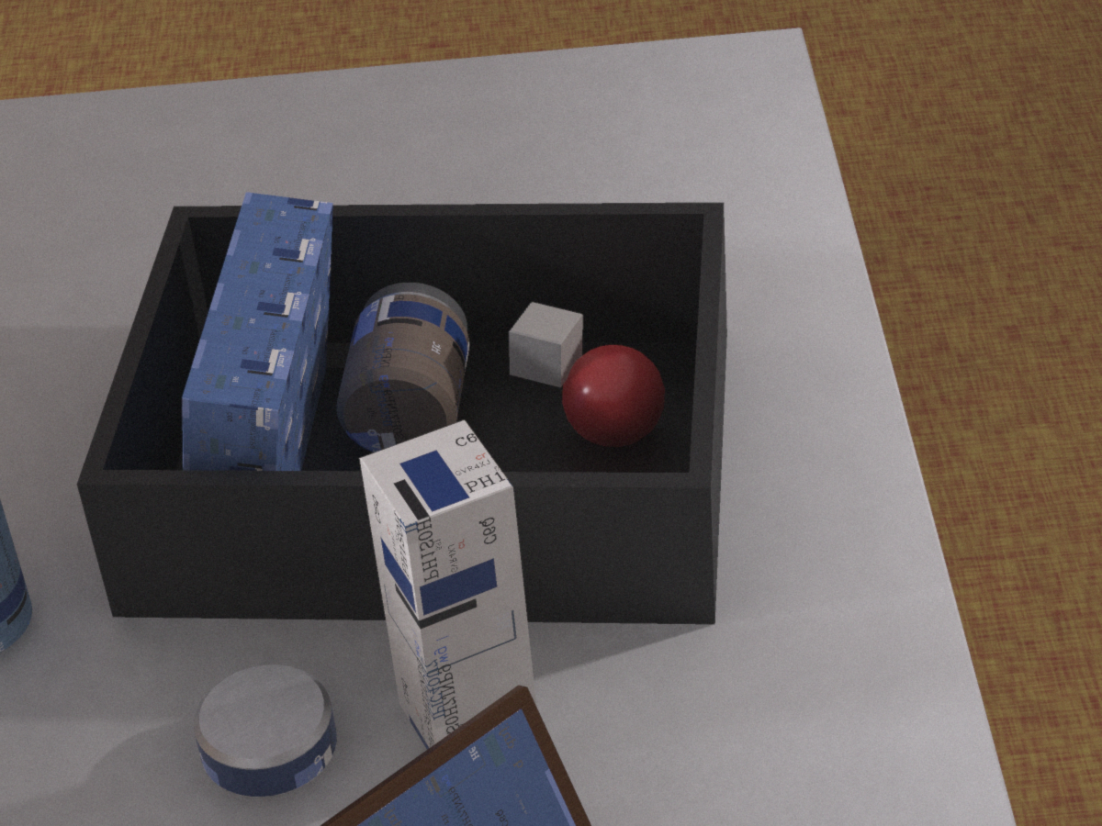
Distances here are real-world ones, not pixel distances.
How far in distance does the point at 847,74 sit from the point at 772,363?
1.966 meters

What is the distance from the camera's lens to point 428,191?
75.08 inches

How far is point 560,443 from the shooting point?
1655mm

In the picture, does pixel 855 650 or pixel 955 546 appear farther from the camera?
pixel 955 546

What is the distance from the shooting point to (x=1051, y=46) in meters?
3.615

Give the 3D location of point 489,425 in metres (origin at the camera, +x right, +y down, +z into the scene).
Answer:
(-0.044, 0.009, 1.675)

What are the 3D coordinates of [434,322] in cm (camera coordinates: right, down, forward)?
(-8.2, -6.4, 164.6)

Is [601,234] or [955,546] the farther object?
[955,546]

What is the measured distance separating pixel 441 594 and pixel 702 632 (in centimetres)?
23.7

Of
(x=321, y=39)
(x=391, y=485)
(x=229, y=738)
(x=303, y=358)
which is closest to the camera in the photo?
(x=391, y=485)

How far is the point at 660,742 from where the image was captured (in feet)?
4.729

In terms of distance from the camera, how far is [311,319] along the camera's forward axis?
159.5cm

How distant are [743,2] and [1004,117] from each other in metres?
0.521

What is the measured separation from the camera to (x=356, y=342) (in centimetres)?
164.5

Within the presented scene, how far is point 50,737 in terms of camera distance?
1.480m

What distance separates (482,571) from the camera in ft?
4.413

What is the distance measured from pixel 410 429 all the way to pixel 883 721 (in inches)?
15.65
